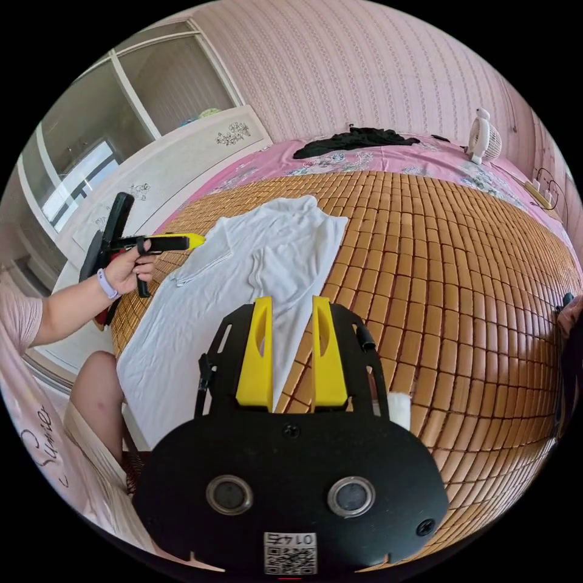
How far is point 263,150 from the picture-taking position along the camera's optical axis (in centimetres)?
123.9

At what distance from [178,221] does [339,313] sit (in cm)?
105.8

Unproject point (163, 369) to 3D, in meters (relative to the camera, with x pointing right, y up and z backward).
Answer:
(-0.253, -0.143, -0.257)

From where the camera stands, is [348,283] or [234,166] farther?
[234,166]

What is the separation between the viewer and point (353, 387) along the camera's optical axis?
0.200ft

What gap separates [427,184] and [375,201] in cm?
21.1

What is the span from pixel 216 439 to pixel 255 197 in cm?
64.6

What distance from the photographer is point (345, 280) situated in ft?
0.808

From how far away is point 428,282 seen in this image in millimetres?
197

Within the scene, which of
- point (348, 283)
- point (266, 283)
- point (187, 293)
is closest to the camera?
point (348, 283)

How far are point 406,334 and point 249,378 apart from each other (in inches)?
7.53

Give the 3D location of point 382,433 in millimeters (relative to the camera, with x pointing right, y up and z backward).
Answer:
(29, -45, -40)

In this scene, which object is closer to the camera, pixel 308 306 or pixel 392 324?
pixel 392 324

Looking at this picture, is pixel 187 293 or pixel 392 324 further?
pixel 187 293

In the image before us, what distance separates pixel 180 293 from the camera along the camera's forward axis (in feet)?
1.190

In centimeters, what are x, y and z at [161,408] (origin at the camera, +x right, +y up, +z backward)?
(-23.8, -20.3, -21.2)

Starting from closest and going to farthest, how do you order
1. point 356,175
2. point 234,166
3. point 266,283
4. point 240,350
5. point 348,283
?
point 240,350 < point 348,283 < point 266,283 < point 356,175 < point 234,166

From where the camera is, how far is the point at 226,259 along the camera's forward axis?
1.222 ft

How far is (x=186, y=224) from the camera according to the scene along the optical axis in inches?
26.59

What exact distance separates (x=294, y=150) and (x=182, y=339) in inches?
48.41

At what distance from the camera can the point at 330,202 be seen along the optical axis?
0.377 meters

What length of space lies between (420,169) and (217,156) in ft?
4.691

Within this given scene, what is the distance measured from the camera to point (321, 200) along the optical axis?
394 mm
